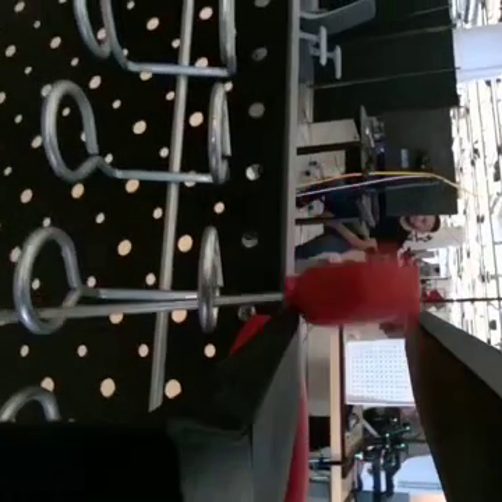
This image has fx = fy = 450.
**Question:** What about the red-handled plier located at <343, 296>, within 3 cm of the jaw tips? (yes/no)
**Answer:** yes

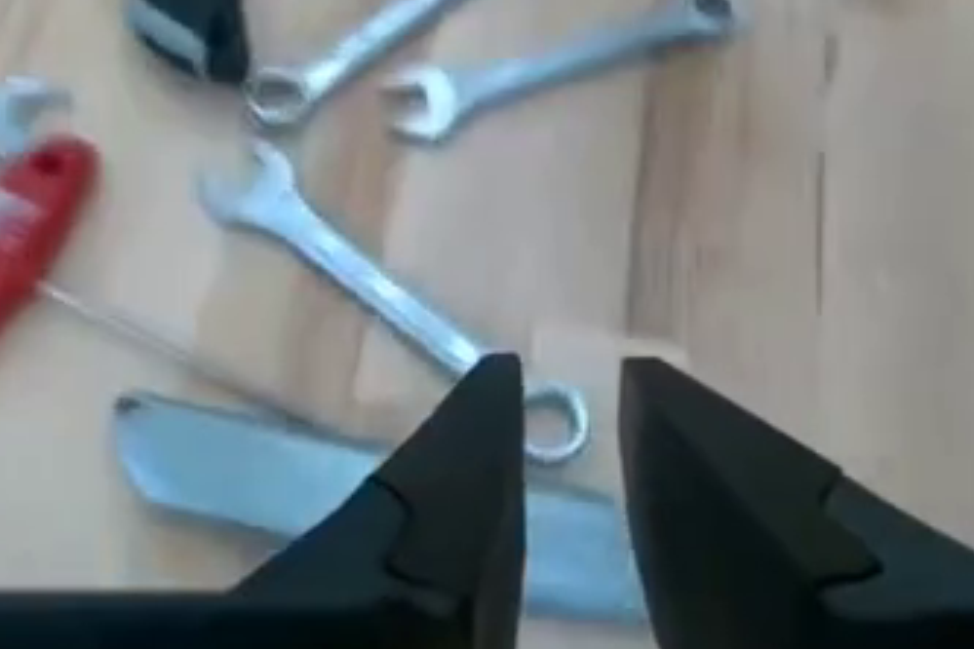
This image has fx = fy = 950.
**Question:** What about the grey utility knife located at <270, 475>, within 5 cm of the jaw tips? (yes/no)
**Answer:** no

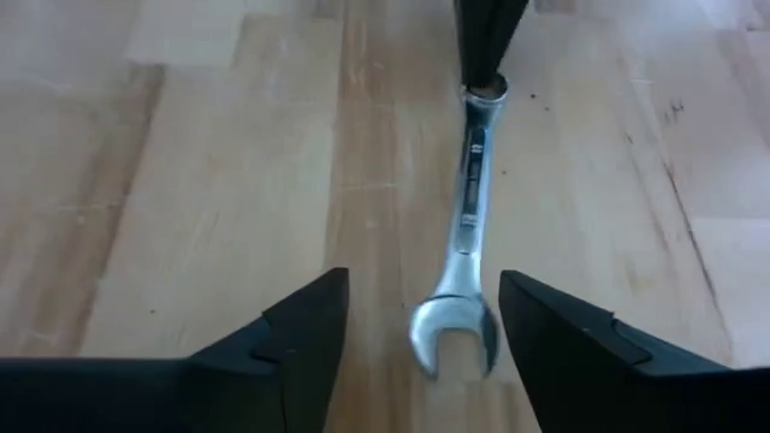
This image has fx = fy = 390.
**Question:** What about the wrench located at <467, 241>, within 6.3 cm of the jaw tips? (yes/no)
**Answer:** yes

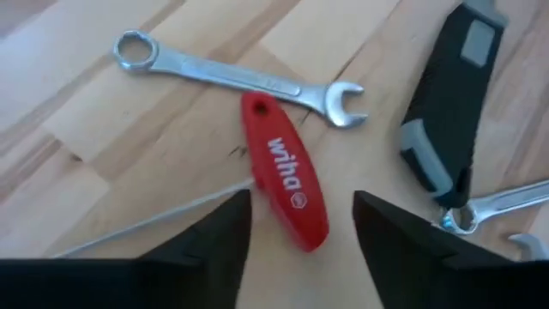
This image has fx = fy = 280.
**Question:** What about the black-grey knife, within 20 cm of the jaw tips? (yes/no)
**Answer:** yes

